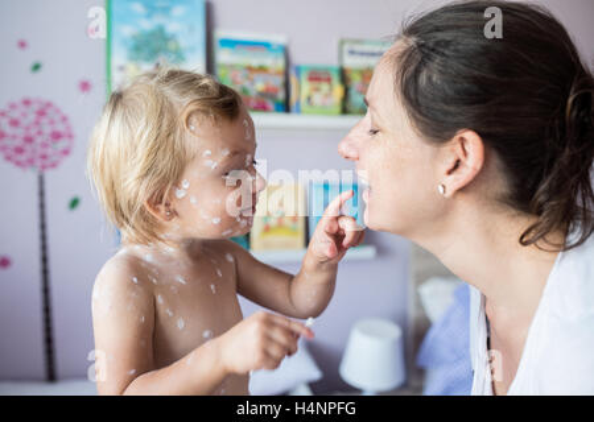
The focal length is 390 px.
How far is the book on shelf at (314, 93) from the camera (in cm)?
108.2
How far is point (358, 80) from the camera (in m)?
1.170
